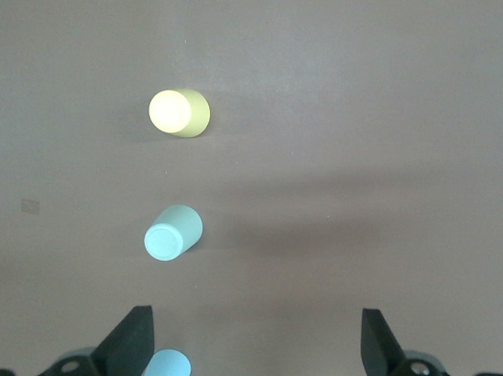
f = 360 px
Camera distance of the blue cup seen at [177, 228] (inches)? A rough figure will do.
about 20in
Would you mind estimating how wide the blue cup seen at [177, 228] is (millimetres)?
about 63mm
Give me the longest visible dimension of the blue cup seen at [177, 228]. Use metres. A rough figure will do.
about 0.10m
